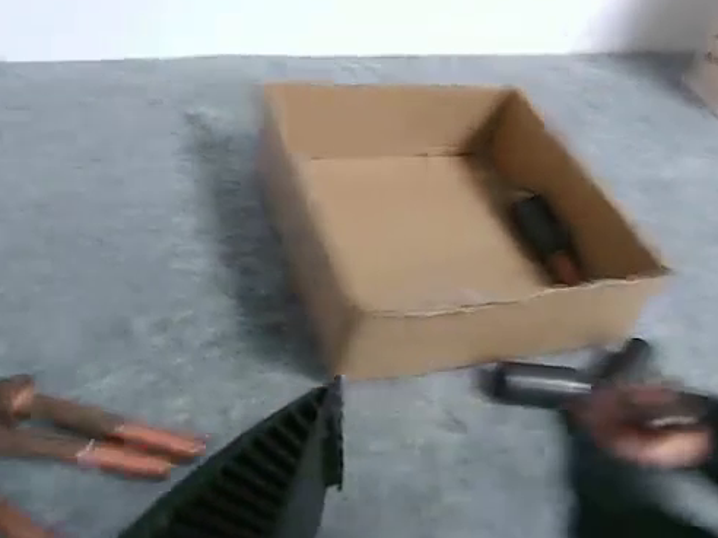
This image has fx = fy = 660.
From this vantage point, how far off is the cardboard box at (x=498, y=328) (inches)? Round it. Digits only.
9

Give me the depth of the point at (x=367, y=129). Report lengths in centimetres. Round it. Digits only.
31

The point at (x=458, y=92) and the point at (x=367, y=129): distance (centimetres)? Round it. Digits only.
5

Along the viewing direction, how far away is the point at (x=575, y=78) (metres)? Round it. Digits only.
0.39

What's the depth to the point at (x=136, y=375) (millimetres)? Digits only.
221

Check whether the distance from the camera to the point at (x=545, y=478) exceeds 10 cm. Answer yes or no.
yes

